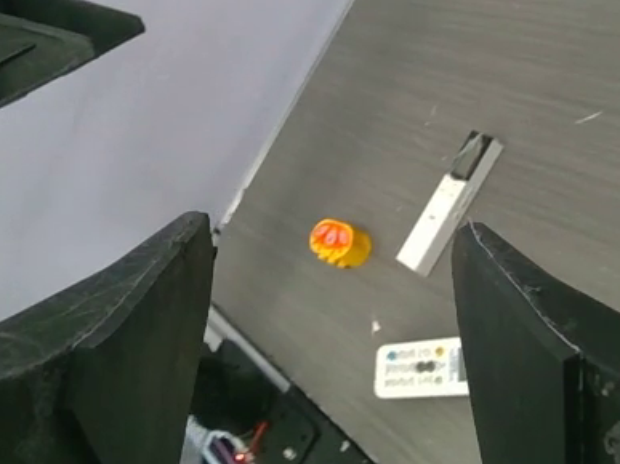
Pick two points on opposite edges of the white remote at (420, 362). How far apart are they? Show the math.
Actual size ≈ 4.9 cm
Edge pixels: (419, 341), (422, 396)
Size in the image = √((422 - 419)² + (396 - 341)²) = 55 px
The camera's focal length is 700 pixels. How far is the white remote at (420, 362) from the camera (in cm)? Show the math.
Depth = focal length · actual size / size in the image = 700 · 4.9 / 55 = 62.4 cm
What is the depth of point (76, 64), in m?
0.418
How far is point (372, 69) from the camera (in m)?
0.887
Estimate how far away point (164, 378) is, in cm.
10.5
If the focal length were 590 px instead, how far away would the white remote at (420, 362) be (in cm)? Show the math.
Depth = focal length · actual size / size in the image = 590 · 4.9 / 55 = 52.6 cm
